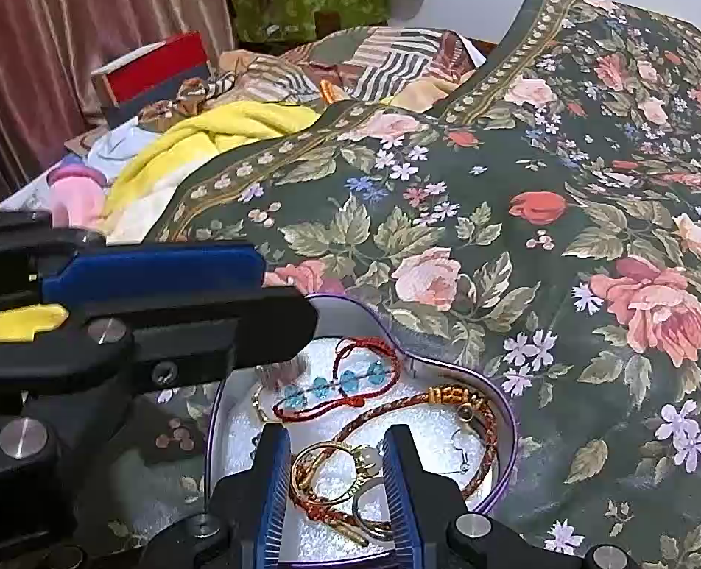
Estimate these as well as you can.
At which pixel can you see the dark green floral cover, and how far away, in centimeters?
x=674, y=253, 18.5 cm

Can you tell how far the surface at x=164, y=166 is from the camera? Measure in centimeters.
40.3

Can you tell me which is farther away, the surface at x=354, y=341 or the surface at x=94, y=83?
surface at x=94, y=83

please estimate depth for the heart-shaped tin at pixel x=503, y=422
Measure in centimeters.
13.4

